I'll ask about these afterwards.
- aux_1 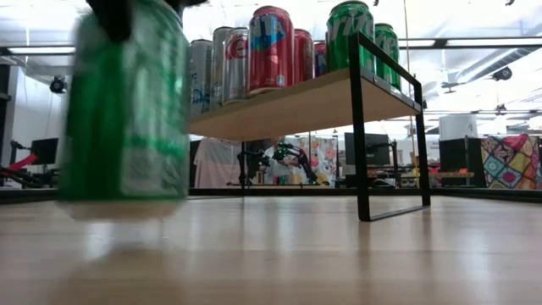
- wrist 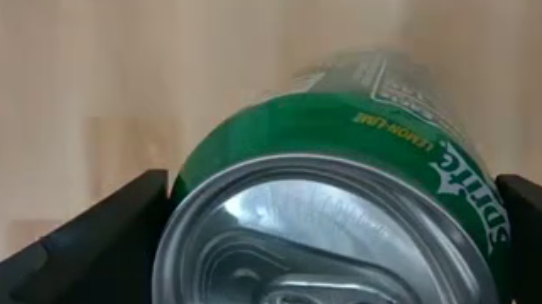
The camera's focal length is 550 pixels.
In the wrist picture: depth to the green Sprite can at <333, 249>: 8.3cm
